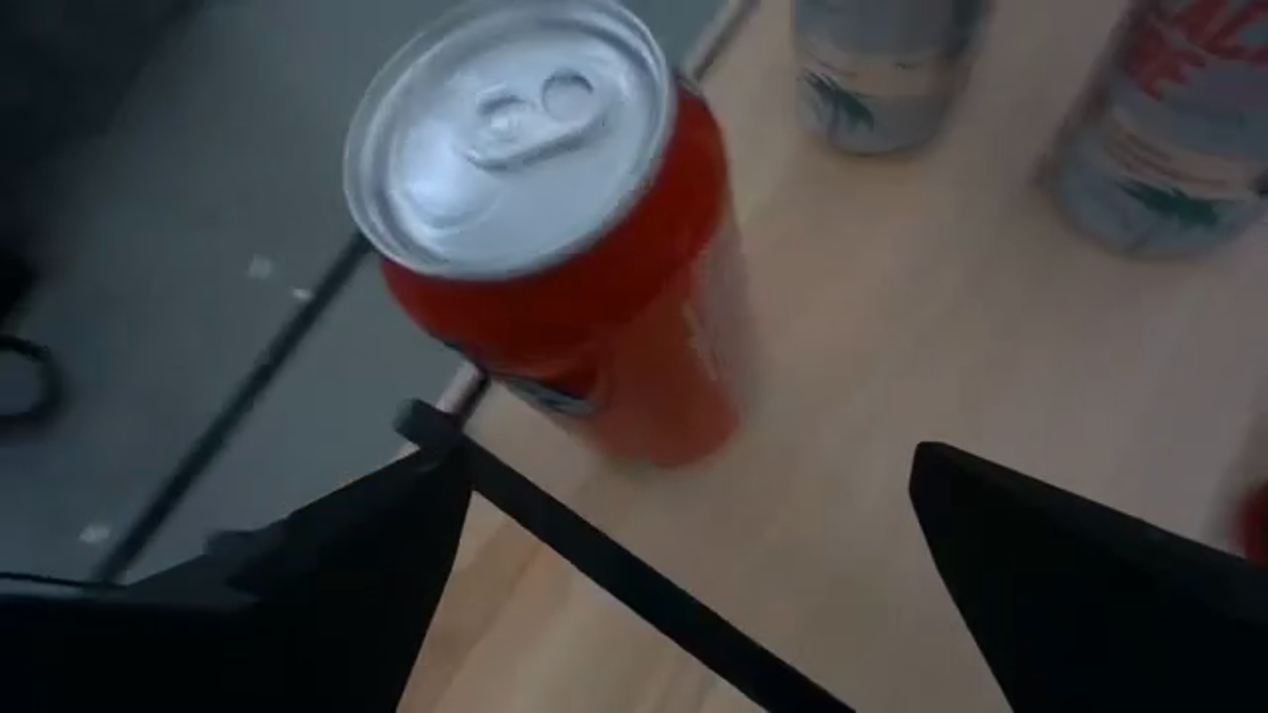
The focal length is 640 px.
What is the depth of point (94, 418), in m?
1.55
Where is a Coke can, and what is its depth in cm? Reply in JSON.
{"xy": [539, 189], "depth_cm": 9.4}
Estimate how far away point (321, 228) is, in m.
1.58
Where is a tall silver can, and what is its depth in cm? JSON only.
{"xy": [882, 48], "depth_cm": 16.9}
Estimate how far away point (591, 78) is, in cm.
9.4
